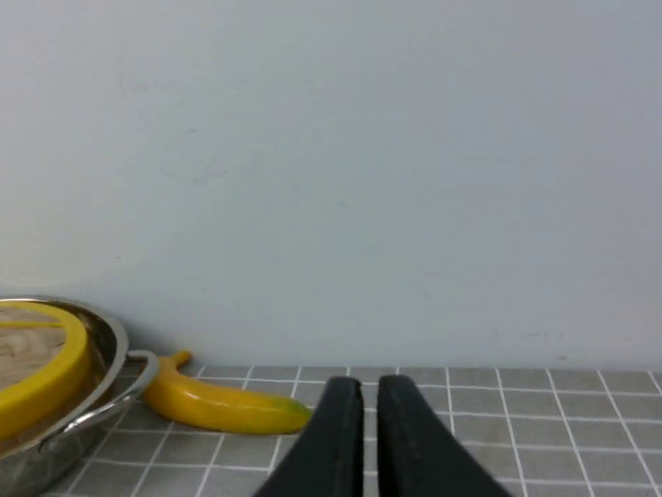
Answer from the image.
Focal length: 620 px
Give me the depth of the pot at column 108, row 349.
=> roughly 20.9 inches
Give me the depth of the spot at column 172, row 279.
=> roughly 22.9 inches
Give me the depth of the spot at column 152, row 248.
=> roughly 22.5 inches
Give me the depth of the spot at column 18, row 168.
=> roughly 21.7 inches
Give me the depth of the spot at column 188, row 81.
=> roughly 19.8 inches
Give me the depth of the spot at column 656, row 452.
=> roughly 18.4 inches
